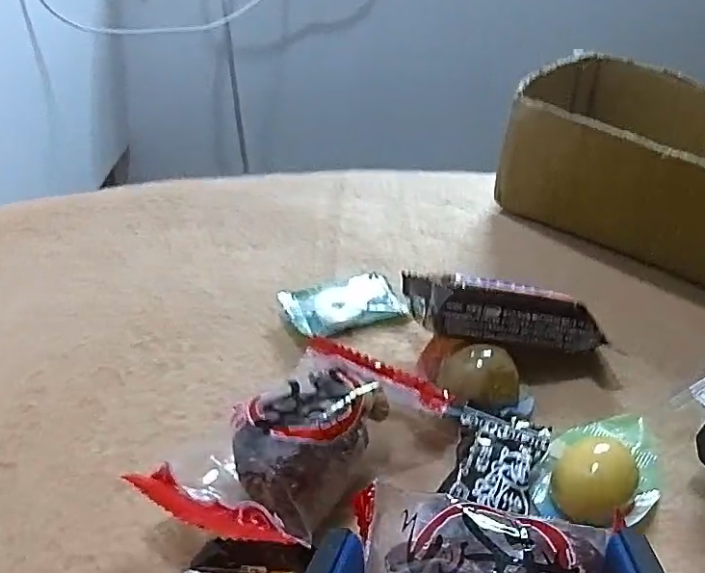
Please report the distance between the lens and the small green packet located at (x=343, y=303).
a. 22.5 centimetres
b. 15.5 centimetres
a
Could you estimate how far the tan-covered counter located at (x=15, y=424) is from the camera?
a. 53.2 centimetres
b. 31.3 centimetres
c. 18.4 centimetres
c
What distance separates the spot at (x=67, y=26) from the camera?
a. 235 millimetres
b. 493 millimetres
b
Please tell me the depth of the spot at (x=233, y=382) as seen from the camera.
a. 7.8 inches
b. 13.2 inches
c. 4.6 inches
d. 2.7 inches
a
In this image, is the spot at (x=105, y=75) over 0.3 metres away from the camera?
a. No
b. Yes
b
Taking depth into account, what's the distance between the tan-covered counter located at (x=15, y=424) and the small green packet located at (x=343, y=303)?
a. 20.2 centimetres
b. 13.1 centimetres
b
